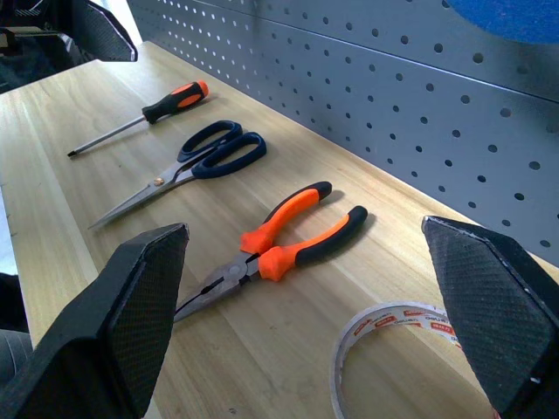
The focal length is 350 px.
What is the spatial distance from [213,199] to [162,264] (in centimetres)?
23.6

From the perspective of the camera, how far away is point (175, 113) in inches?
17.17

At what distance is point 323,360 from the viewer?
198mm

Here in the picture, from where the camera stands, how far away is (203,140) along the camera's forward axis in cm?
38.4

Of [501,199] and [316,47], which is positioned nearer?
[501,199]

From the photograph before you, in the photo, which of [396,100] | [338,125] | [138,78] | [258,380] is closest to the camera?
[258,380]

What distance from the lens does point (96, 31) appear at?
0.219m

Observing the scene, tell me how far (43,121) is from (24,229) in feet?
0.736

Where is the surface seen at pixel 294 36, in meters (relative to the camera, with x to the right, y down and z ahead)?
(0.018, -0.159, 0.315)

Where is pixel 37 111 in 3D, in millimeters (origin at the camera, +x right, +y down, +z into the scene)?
(-350, -144, 504)

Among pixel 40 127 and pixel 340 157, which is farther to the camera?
pixel 40 127

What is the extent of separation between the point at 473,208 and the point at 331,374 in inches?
6.33

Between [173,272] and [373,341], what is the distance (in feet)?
0.507

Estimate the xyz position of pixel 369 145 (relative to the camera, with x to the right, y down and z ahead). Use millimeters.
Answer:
(85, -56, 306)

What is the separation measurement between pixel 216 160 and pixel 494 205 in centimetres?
24.3

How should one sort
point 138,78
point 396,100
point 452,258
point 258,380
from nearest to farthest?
point 452,258 → point 258,380 → point 396,100 → point 138,78

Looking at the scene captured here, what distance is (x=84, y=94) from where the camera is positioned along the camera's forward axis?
0.521 meters

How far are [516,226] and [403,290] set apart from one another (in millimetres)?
90

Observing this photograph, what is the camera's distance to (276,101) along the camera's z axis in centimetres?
39.5

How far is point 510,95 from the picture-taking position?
7.54 inches

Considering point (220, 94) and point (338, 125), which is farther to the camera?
point (220, 94)

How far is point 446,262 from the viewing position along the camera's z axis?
9.0 cm

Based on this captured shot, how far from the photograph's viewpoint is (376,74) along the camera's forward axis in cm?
26.1
